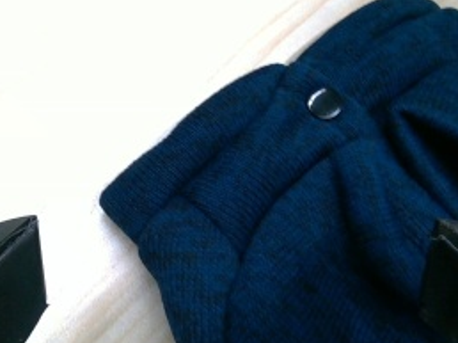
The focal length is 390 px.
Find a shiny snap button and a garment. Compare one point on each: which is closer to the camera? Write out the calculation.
Shiny snap button: pixel (325, 103), depth: about 13.8 cm
Garment: pixel (316, 244), depth: about 11.7 cm
Compare the depths: 11.7 < 13.8
Closer: garment
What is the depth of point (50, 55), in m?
0.158
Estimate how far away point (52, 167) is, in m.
0.141
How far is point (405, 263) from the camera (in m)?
0.110
